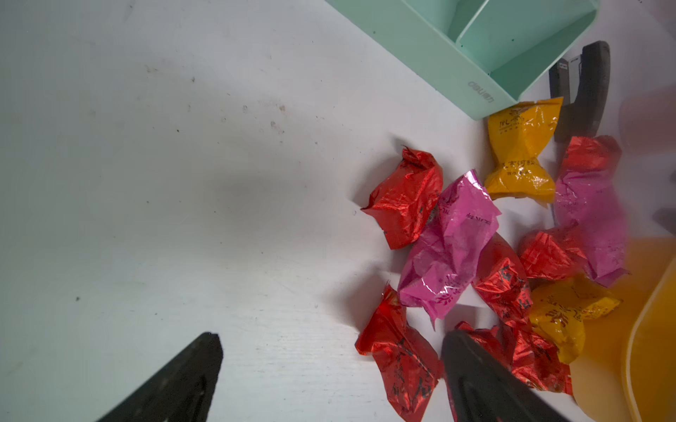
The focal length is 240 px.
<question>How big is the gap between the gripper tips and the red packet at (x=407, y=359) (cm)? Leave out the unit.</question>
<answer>10.6</answer>
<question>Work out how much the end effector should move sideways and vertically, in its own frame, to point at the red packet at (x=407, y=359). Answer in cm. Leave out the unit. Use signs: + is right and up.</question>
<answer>[5.2, -8.1]</answer>
